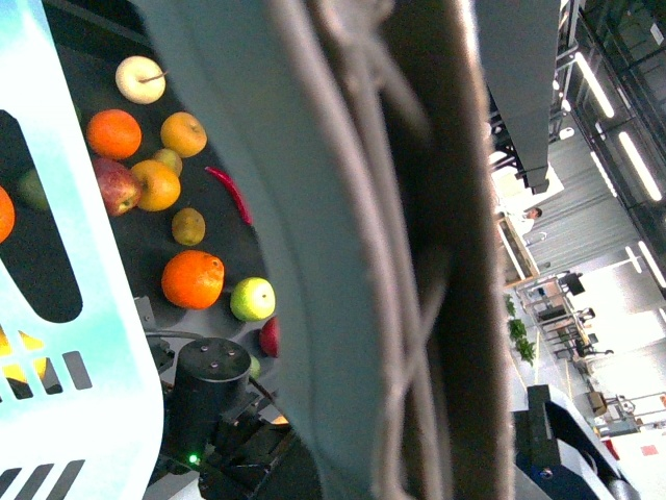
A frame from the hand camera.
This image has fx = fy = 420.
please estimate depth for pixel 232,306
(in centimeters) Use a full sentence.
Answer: Relative to the camera, pixel 232,306 sits at a depth of 72.7 cm.
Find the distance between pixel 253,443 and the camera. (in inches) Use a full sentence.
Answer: Measured from the camera, pixel 253,443 is 2.5 in away.
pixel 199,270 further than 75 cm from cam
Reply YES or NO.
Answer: NO
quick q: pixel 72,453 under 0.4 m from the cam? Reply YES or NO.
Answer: YES
